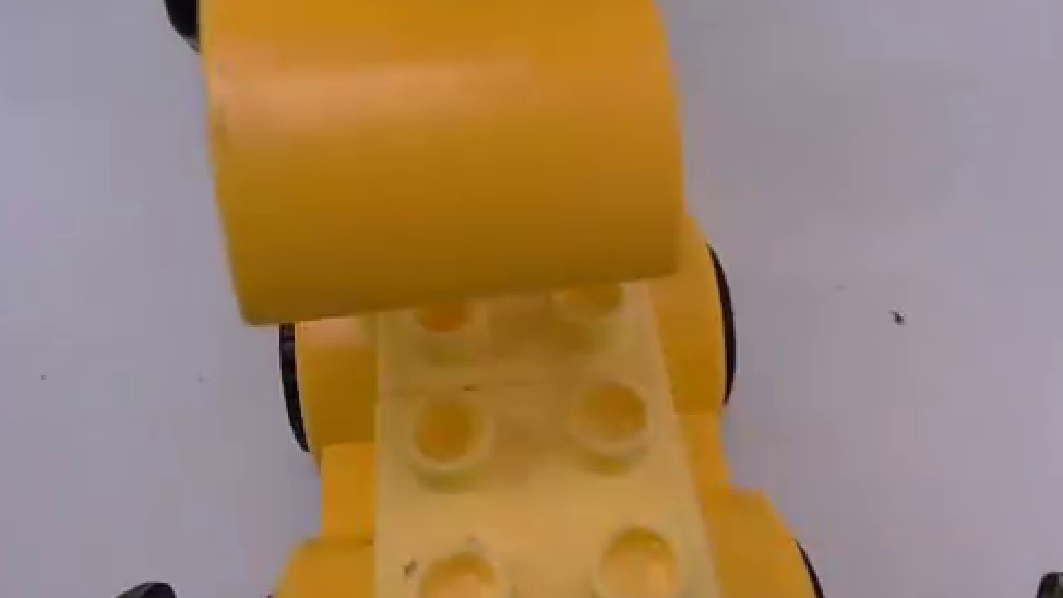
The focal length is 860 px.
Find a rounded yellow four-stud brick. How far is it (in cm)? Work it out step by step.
Location: (437, 108)
Opposite edges: (205, 82), (663, 32)
Span in the image = √((663 - 205)² + (82 - 32)²) = 461 px
Actual span ≈ 3.2 cm
Depth = focal length · actual span / span in the image = 860 · 3.2 / 461 = 6.0 cm
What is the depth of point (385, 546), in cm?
7.3
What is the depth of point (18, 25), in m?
0.19
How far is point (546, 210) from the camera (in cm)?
6.1
